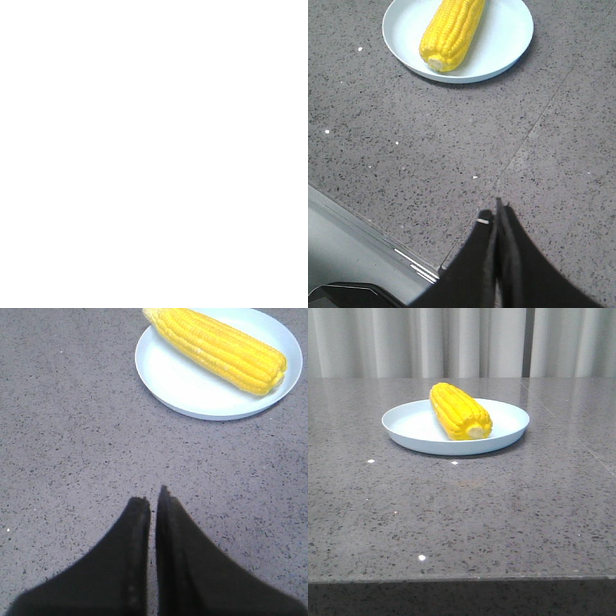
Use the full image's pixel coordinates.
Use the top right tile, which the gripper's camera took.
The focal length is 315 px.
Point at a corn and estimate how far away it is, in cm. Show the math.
Position in the image: (452, 32)
Edge pixels: (431, 20), (471, 41)
Apparent size = sqrt((471 - 431)^2 + (41 - 20)^2) = 45 px
Actual size ≈ 4.9 cm
Depth = focal length * actual size / apparent size = 315 * 4.9 / 45 = 34.3 cm
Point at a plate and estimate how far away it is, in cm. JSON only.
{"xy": [507, 32], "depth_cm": 41.1}
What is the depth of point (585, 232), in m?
0.284
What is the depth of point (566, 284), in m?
0.069
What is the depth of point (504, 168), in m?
0.313
